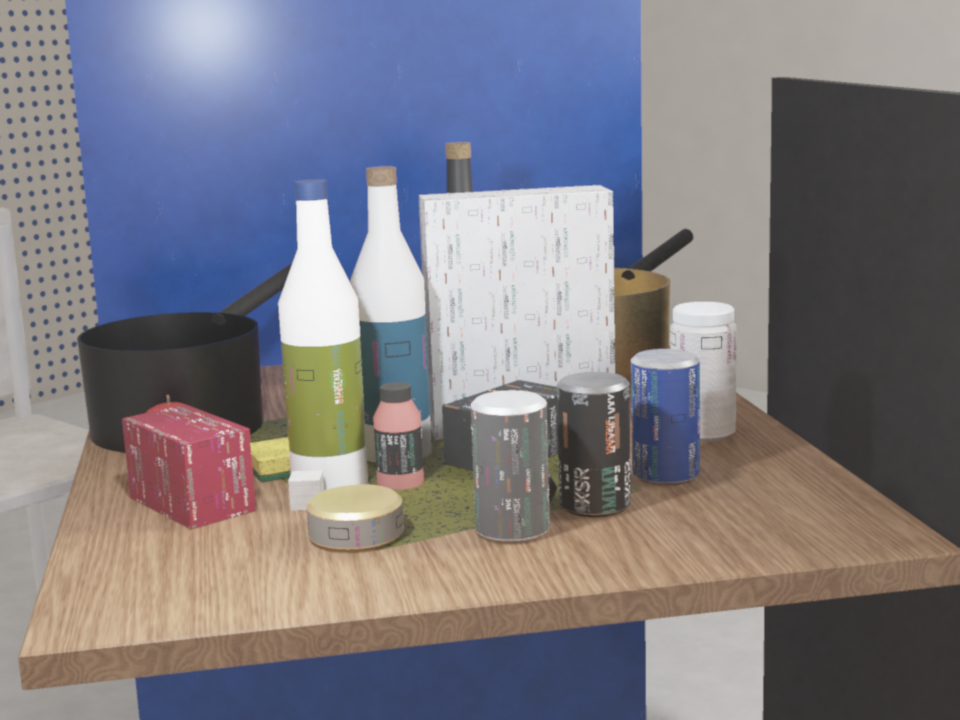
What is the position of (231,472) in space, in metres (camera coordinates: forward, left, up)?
(1.292, 0.230, -0.104)

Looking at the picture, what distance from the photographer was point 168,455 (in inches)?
50.45

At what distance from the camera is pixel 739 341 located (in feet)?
14.204

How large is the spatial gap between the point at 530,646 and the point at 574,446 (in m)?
0.971

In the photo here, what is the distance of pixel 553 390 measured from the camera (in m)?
1.458

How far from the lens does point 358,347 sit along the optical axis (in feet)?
4.410

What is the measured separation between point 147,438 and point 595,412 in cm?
42.2

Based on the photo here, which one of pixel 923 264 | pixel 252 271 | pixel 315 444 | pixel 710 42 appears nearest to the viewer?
pixel 315 444

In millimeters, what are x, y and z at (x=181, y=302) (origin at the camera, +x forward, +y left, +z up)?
(1934, 415, 80)

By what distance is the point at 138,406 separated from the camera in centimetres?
149.2

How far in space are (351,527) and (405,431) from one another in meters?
0.174

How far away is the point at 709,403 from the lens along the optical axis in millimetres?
1460

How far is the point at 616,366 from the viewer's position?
169.4 cm

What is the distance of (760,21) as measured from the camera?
405.8 centimetres

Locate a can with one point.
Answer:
(355, 518)

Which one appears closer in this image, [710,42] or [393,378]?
[393,378]

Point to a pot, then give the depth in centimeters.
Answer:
(175, 372), 148.4 centimeters

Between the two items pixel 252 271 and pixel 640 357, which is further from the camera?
pixel 252 271

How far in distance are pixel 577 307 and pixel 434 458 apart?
22.7cm
